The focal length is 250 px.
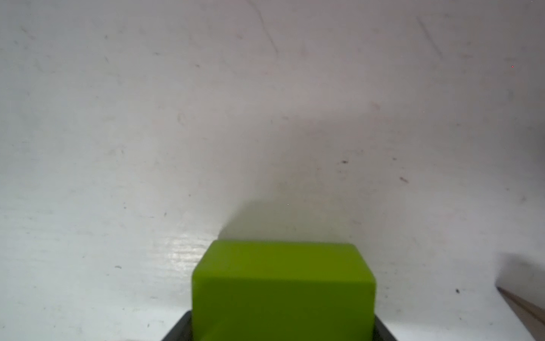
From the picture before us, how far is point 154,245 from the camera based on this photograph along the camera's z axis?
0.112 meters

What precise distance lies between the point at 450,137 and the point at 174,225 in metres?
0.119

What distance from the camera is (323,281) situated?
81mm

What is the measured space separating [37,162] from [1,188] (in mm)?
21

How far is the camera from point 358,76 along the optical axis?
99 millimetres

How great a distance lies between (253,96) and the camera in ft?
0.335

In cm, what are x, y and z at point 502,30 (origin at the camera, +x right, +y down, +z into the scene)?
(8.5, -4.8, 9.5)

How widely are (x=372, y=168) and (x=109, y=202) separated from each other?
112 millimetres

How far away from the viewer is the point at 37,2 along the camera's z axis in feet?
0.333

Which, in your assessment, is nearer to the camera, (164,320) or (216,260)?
(216,260)

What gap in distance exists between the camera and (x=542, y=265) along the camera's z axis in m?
0.105

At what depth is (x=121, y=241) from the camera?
0.370ft

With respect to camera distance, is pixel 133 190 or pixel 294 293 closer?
pixel 294 293

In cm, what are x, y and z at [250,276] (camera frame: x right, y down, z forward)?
(-0.7, 3.2, 8.3)

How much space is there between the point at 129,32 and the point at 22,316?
13.3cm

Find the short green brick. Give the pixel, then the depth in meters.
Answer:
(283, 302), 0.082 meters

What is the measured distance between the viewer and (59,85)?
0.105 m
